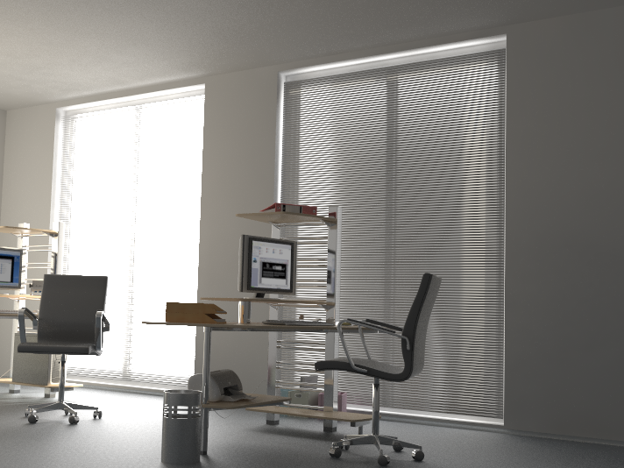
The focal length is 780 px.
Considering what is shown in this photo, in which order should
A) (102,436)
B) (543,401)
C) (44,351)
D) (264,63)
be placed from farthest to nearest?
1. (264,63)
2. (543,401)
3. (44,351)
4. (102,436)

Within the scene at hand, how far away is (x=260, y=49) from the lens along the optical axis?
651 centimetres

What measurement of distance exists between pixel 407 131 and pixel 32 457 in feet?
12.4

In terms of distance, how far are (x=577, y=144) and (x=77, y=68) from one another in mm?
4382

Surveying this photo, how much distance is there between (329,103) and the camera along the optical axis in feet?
21.9

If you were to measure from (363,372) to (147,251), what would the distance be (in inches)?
154

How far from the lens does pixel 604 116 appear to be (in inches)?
217

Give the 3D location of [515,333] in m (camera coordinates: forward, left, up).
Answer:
(5.65, -1.46, -0.71)

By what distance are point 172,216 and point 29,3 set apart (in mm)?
2578

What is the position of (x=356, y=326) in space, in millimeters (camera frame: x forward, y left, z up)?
(5116, -289, -608)

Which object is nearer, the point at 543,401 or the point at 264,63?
the point at 543,401

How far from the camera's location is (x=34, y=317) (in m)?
5.59

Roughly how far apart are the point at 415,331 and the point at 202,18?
119 inches

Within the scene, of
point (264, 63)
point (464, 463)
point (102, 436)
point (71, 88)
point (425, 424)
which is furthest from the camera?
point (71, 88)

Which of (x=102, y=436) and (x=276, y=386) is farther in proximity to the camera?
(x=276, y=386)

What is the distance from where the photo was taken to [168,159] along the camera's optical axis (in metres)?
7.64

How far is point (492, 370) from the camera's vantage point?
5766 millimetres

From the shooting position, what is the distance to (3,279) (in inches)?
259

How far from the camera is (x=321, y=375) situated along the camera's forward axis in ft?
21.1

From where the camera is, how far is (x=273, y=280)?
5.22 metres

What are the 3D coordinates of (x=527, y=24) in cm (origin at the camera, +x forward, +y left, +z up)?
(585, -157, 153)

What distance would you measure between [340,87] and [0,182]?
13.9 feet

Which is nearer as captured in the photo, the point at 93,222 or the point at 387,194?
the point at 387,194
